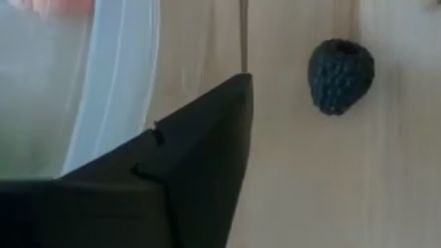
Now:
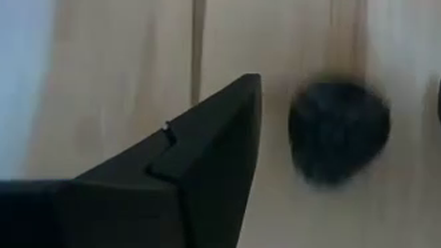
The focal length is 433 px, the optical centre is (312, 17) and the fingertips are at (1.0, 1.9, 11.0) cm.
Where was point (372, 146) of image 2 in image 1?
[363, 85]
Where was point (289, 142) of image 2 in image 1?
[308, 83]
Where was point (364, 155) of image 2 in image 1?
[358, 92]
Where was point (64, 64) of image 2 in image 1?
[157, 38]
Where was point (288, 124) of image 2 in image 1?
[307, 72]
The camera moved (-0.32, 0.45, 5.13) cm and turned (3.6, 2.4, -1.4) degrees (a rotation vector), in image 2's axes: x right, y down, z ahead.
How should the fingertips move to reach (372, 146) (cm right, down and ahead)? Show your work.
In image 1: (363, 85)
Lens distortion: small
Without the rotation = (363, 85) rotated by (-3.6, -2.4, 1.4) degrees = (343, 114)
Shift in y = 114 - 146 = -32 px
Pixels from centre = 114 - 17 = 97 px
Depth = (focal length * move down - pixels from centre * move ahead) / shift = (433 * 0.45 - 97 * 5.13) / (-32) = (194.85 - 497.61) / (-32) = -302.76 / (-32) = 9.5 cm
Right of the camera = (x - centre x) * depth / focal length = (372 - 312) * 9.5 / 433 = 1.3 cm
Down from the camera = (y - centre y) * depth / focal length = (146 - 17) * 9.5 / 433 = 2.8 cm
Offset = (right, down, depth) - fingertips = (1.3, 2.8, 9.5) - (1.0, 1.9, 11.0) = (0.3, 0.9, -1.5) cm
Would closing now pinch that exact spot? yes
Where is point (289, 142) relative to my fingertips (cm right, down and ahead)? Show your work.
In image 1: (308, 83)
Lens distortion: small
Without the rotation = (308, 83) rotated by (-3.6, -2.4, 1.4) degrees = (288, 111)
Shift in y = 111 - 142 = -31 px
Pixels from centre = 111 - 17 = 94 px
Depth = (focal length * move down - pixels from centre * move ahead) / shift = (433 * 0.45 - 94 * 5.13) / (-31) = (194.85 - 482.22) / (-31) = -287.37 / (-31) = 9.3 cm
Right of the camera = (x - centre x) * depth / focal length = (289 - 312) * 9.3 / 433 = -0.5 cm
Down from the camera = (y - centre y) * depth / focal length = (142 - 17) * 9.3 / 433 = 2.7 cm
Offset = (right, down, depth) - fingertips = (-0.5, 2.7, 9.3) - (1.0, 1.9, 11.0) = (-1.5, 0.8, -1.7) cm
Would closing now pinch that exact spot? yes
